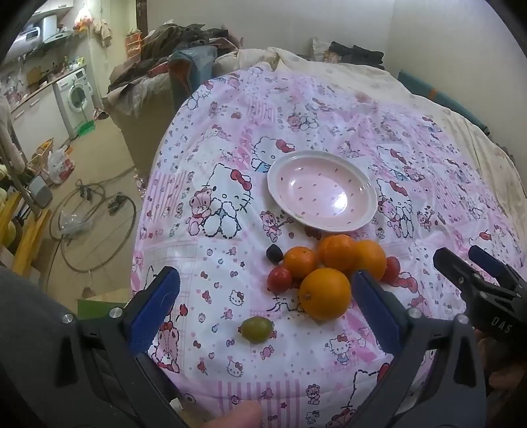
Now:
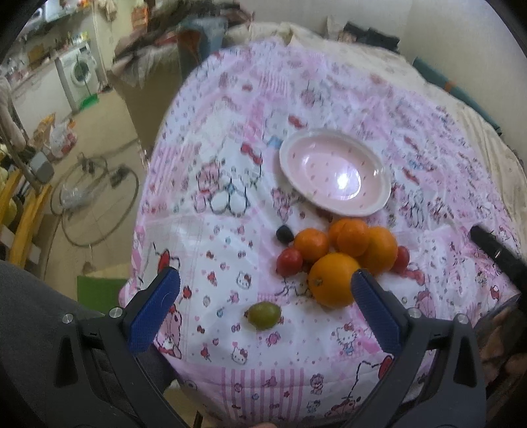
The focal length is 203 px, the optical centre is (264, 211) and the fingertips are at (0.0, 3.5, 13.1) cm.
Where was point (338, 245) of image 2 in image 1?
[325, 260]
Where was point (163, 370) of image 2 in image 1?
[162, 383]
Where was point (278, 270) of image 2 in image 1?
[269, 287]
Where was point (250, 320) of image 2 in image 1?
[244, 335]
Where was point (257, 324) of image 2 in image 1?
[251, 338]
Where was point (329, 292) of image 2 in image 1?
[320, 306]
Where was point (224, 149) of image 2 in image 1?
[215, 176]
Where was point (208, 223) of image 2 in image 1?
[201, 245]
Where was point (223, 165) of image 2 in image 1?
[215, 191]
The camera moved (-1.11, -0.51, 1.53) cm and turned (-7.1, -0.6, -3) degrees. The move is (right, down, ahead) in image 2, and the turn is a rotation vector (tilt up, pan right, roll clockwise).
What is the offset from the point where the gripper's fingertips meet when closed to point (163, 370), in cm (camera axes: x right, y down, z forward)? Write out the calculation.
Same point in image 1: (162, 383)
Lens distortion: too large to triangulate
Depth by eye ≈ 13.6 cm
Right of the camera ≈ -10.1 cm
Down from the camera ≈ 15.8 cm
From the fingertips = (right, down, depth) - fingertips = (-10.1, 15.8, 13.6) - (0.0, 3.5, 13.1) = (-10.1, 12.3, 0.5) cm
Would the fingertips close on that exact spot? no
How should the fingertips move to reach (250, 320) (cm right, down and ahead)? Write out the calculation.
Same point in image 1: (244, 335)
Lens distortion: too large to triangulate
Depth by eye ≈ 17.7 cm
Right of the camera ≈ -1.3 cm
Down from the camera ≈ 10.6 cm
From the fingertips = (right, down, depth) - fingertips = (-1.3, 10.6, 17.7) - (0.0, 3.5, 13.1) = (-1.3, 7.1, 4.6) cm
Would the fingertips close on that exact spot? no
